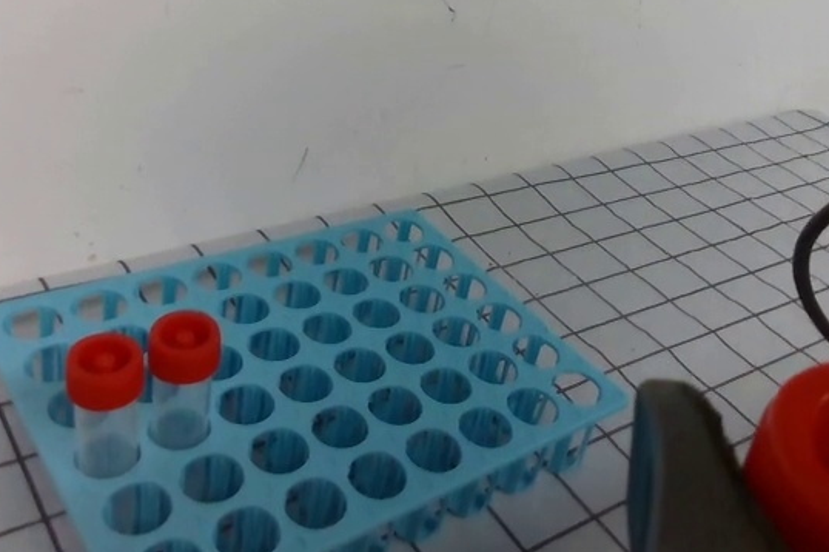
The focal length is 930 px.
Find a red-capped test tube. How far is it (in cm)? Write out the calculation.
Location: (184, 344)
Edge pixels: (184, 312), (184, 447)
Size in pixels = 447 - 312 = 135 px
Actual size ~ 6.2 cm
Distance = focal length * actual size / size in pixels = 930 * 6.2 / 135 = 42.7 cm
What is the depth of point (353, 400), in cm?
44.7
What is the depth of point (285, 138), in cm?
63.0
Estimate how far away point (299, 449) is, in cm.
42.7
